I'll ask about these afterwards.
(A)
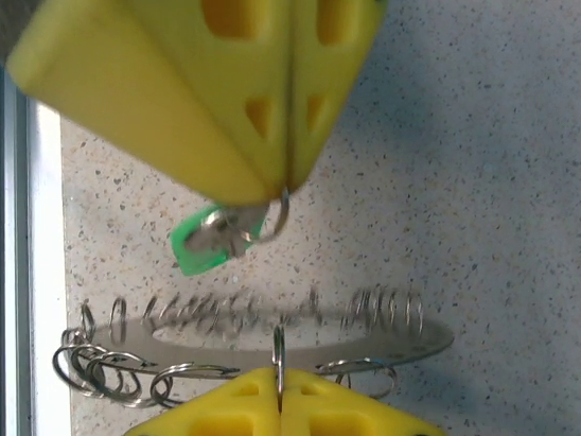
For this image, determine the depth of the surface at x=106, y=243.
about 0.24 m
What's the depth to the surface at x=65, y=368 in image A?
about 0.22 m
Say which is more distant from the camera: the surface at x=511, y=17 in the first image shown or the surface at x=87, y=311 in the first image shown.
the surface at x=511, y=17 in the first image shown
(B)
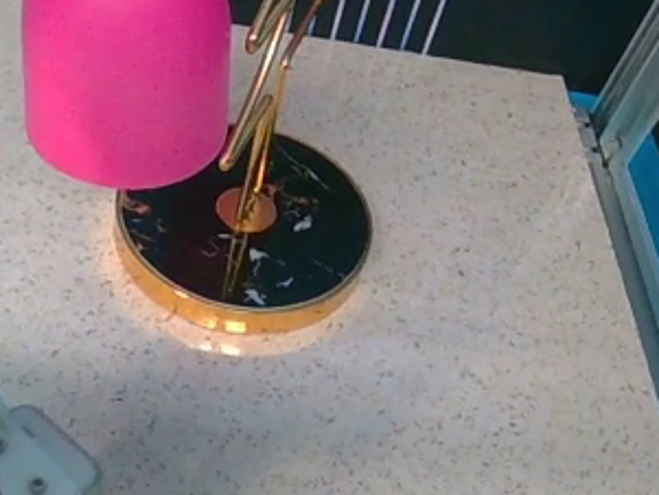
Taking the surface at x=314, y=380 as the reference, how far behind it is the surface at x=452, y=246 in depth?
about 0.10 m
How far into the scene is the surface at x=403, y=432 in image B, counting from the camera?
about 0.46 m
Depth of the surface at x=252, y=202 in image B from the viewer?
about 0.51 m
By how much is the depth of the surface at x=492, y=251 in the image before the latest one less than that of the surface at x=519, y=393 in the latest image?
0.21 m
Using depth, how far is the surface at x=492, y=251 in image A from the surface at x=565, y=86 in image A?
about 0.15 m
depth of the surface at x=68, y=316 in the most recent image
about 0.46 m
